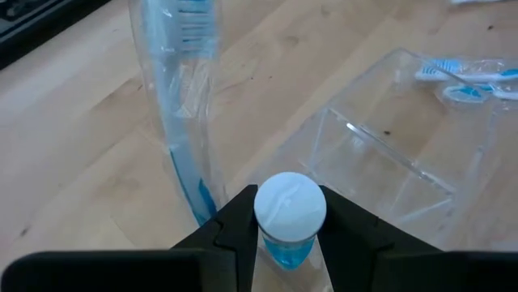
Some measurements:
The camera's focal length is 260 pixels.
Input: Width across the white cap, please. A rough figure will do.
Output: 0.02 m
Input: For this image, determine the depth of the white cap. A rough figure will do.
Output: 0.08 m
